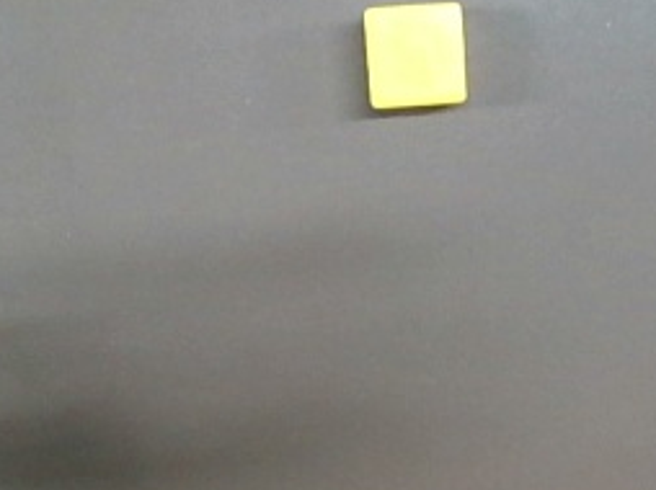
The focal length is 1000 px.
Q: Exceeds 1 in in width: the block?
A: yes
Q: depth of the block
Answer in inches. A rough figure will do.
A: 20 in
